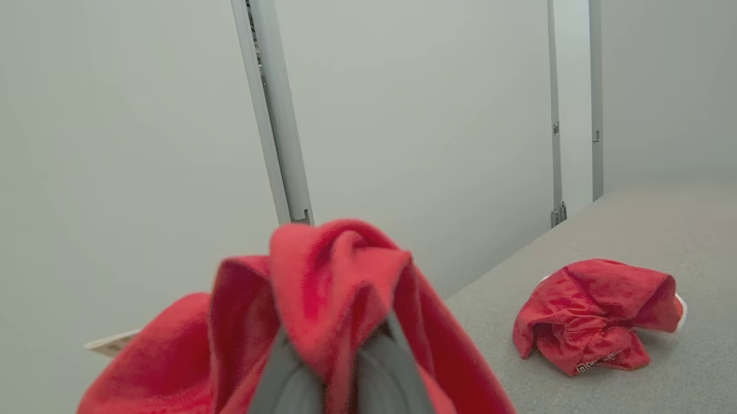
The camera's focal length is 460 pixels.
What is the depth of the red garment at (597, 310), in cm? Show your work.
Physical span ≈ 11.0 cm
Edges: (592, 260), (603, 365)
Span in pixels = √((603 − 592)² + (365 − 260)²) = 106 px
Distance from the camera = focal length × physical span / span in pixels = 460 × 11.0 / 106 = 47.7 cm
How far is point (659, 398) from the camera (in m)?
0.428
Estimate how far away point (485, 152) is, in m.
1.195
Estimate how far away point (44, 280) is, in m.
0.546
